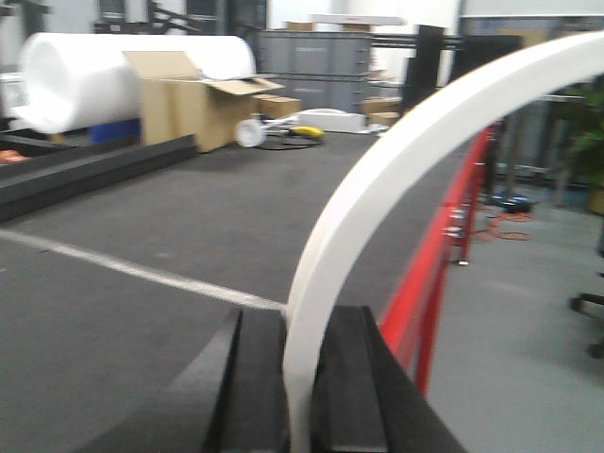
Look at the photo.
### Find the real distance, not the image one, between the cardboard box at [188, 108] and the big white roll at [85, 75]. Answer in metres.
Just about 0.385 metres.

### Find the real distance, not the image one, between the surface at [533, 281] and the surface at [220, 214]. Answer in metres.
Just about 1.891 metres.

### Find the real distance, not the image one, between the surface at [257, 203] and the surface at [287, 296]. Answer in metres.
Just about 0.459 metres.

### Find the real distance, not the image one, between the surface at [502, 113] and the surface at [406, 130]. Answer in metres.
Just about 0.019 metres.

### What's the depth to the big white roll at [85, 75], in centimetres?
Roughly 163.3 centimetres from the viewpoint.

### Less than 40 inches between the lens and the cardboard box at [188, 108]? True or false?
False

